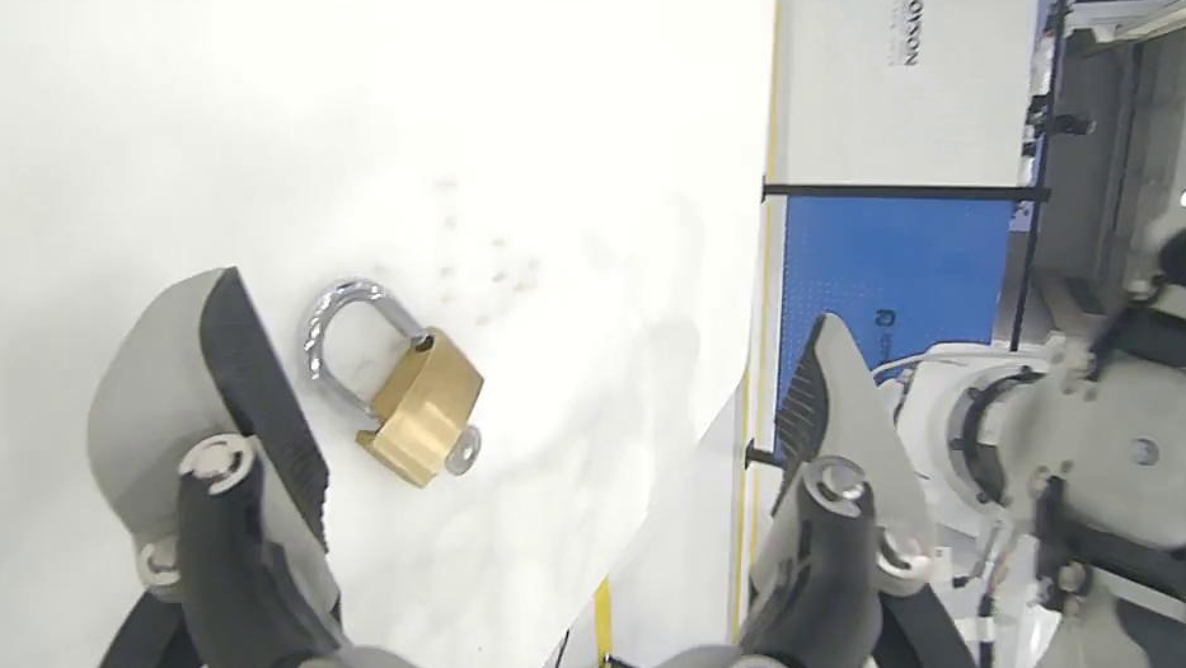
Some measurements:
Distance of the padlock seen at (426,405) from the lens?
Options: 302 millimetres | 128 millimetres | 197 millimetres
197 millimetres
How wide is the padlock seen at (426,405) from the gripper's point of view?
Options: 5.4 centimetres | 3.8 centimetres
3.8 centimetres
